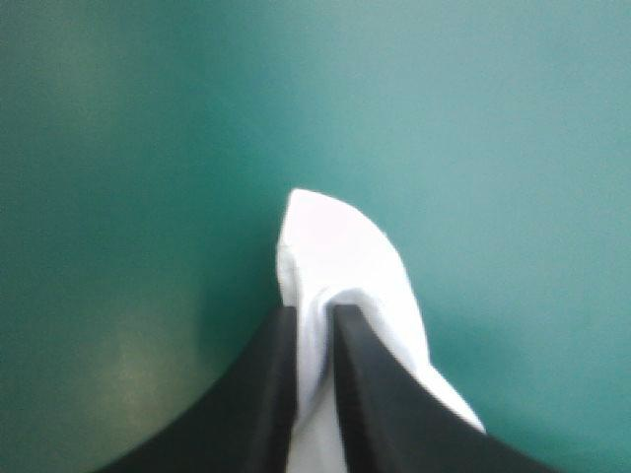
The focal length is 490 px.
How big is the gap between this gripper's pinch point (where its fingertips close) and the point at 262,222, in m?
0.042

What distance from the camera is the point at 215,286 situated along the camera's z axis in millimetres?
147

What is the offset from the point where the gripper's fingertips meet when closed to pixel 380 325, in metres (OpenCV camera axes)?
(0.016, -0.003, 0.002)

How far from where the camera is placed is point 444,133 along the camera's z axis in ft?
0.472

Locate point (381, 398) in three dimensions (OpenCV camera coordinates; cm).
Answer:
(1.1, 2.9, 7.7)

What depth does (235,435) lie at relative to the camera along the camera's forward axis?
0.221 ft

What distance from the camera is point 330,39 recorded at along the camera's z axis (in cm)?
14.6

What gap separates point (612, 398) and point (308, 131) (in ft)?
0.381

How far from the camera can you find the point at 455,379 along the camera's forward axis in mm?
142

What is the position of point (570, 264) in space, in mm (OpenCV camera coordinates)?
(74, 15, 141)

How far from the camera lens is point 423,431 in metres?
0.067

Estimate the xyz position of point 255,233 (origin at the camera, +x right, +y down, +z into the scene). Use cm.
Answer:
(-1.7, 0.6, 14.7)

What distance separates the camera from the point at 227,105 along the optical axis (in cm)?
14.8

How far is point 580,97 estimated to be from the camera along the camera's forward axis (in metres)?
0.142

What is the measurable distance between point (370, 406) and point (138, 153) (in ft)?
0.353

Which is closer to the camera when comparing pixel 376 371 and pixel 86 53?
pixel 376 371

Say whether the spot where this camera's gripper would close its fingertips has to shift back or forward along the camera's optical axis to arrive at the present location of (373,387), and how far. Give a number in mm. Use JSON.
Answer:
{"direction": "back", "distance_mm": 40}

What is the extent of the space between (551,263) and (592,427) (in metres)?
0.048

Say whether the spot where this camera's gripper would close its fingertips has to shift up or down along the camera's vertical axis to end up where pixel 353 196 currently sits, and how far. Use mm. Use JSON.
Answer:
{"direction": "up", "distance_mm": 36}

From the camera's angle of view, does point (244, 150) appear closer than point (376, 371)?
No

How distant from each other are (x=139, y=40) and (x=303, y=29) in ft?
0.164

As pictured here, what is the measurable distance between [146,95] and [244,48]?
0.108 feet

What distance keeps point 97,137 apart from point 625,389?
171mm

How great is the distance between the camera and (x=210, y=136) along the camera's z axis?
0.148 metres

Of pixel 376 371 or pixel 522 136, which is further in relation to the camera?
pixel 522 136
